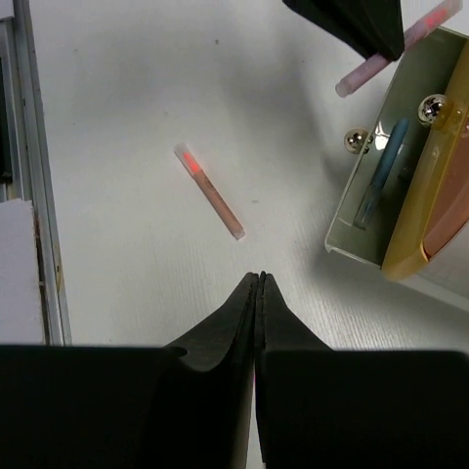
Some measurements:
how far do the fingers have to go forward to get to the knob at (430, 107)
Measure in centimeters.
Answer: 14.6 centimeters.
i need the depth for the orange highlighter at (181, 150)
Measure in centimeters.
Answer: 40.1 centimeters.
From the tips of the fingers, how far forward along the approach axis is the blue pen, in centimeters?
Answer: 19.2 centimeters.
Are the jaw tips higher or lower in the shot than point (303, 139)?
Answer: Lower.
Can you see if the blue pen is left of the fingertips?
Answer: No.
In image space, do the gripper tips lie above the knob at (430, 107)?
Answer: No.
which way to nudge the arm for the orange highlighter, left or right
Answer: Left.
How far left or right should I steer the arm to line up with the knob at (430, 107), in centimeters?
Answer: Right: 10.8 centimeters.
